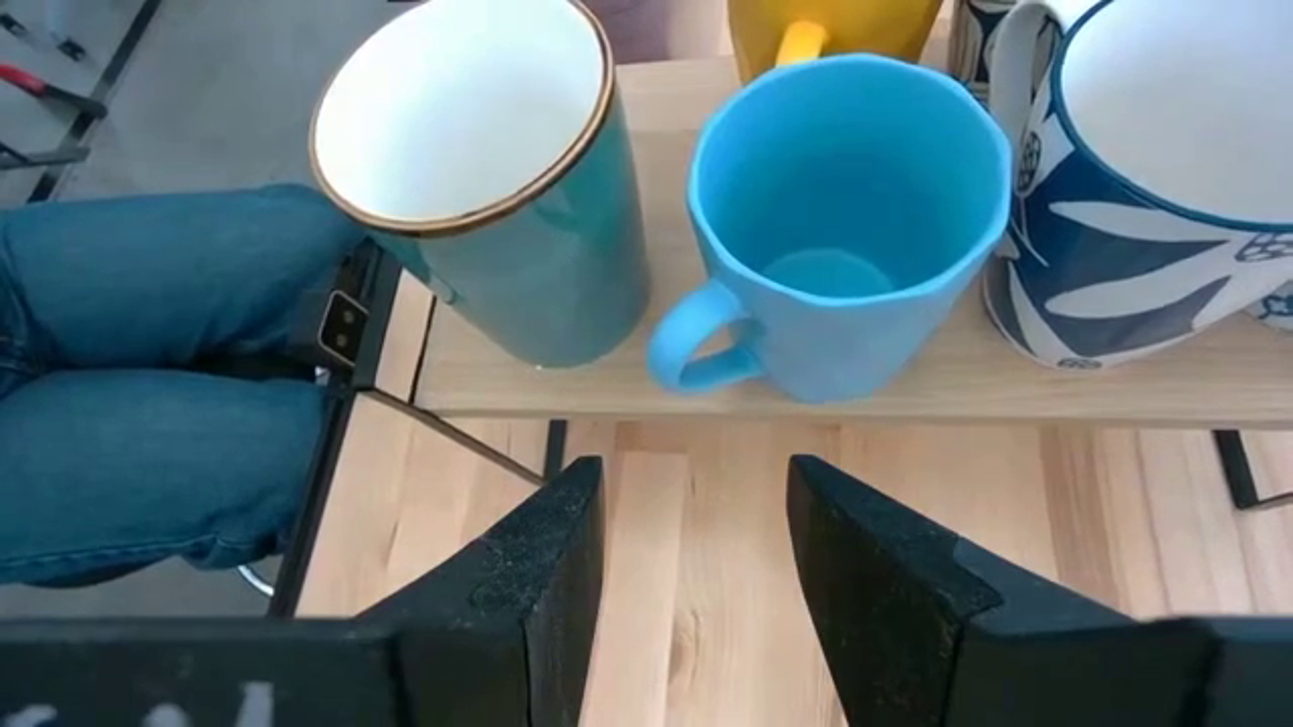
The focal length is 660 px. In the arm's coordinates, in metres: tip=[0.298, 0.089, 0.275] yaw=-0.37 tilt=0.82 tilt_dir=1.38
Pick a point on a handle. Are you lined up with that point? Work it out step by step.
Handle: at (712, 309)
Going straight down, the gripper lands at: (759, 619)
Offset right in the image ≈ -0.003 m
Offset up in the image ≈ 0.071 m
Image right, in the arm's axes = (cos(yaw), sin(yaw)) = (cos(-0.37), sin(-0.37)) = (0.932, -0.362)
Image up, in the arm's axes = (-sin(yaw), cos(yaw)) = (0.362, 0.932)
Move = offset right × image right + offset up × image up = -0.003 × (0.932, -0.362) + 0.071 × (0.362, 0.932) = (0.023, 0.067) m
Goal = tip + move = (0.298, 0.089) + (0.023, 0.067) = (0.321, 0.156) m
Distance to move = √(0.023² + 0.067²) = 0.071 m
Lined up (within 0.02 m)? 0.071 ≥ 0.02, so no
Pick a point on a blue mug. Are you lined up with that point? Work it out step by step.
Blue mug: at (473, 158)
Going straight down, the gripper lands at: (759, 619)
Offset right in the image ≈ -0.068 m
Offset up in the image ≈ 0.109 m
Image right, in the arm's axes = (cos(yaw), sin(yaw)) = (cos(-0.37), sin(-0.37)) = (0.932, -0.362)
Image up, in the arm's axes = (-sin(yaw), cos(yaw)) = (0.362, 0.932)
Move = offset right × image right + offset up × image up = -0.068 × (0.932, -0.362) + 0.109 × (0.362, 0.932) = (-0.024, 0.126) m
Goal = tip + move = (0.298, 0.089) + (-0.024, 0.126) = (0.274, 0.215) m
Distance to move = √((-0.024)² + 0.126²) = 0.128 m
Lined up (within 0.02 m)? 0.128 ≥ 0.02, so no
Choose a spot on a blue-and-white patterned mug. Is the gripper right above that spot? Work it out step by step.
Blue-and-white patterned mug: at (1146, 245)
Going straight down, the gripper lands at: (759, 619)
Offset right in the image ≈ 0.110 m
Offset up in the image ≈ 0.071 m
Image right, in the arm's axes = (cos(yaw), sin(yaw)) = (cos(-0.37), sin(-0.37)) = (0.932, -0.362)
Image up, in the arm's axes = (-sin(yaw), cos(yaw)) = (0.362, 0.932)
Move = offset right × image right + offset up × image up = 0.110 × (0.932, -0.362) + 0.071 × (0.362, 0.932) = (0.128, 0.026) m
Goal = tip + move = (0.298, 0.089) + (0.128, 0.026) = (0.426, 0.115) m
Distance to move = √(0.128² + 0.026²) = 0.131 m
Lined up (within 0.02 m)? 0.131 ≥ 0.02, so no
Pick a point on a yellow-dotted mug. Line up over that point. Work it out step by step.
Yellow-dotted mug: at (788, 31)
Going straight down, the gripper lands at: (759, 619)
Offset right in the image ≈ 0.030 m
Offset up in the image ≈ 0.178 m
Image right, in the arm's axes = (cos(yaw), sin(yaw)) = (cos(-0.37), sin(-0.37)) = (0.932, -0.362)
Image up, in the arm's axes = (-sin(yaw), cos(yaw)) = (0.362, 0.932)
Move = offset right × image right + offset up × image up = 0.030 × (0.932, -0.362) + 0.178 × (0.362, 0.932) = (0.092, 0.155) m
Goal = tip + move = (0.298, 0.089) + (0.092, 0.155) = (0.390, 0.244) m
Distance to move = √(0.092² + 0.155²) = 0.180 m
Lined up to begin with (within 0.02 m)? 0.180 ≥ 0.02, so no
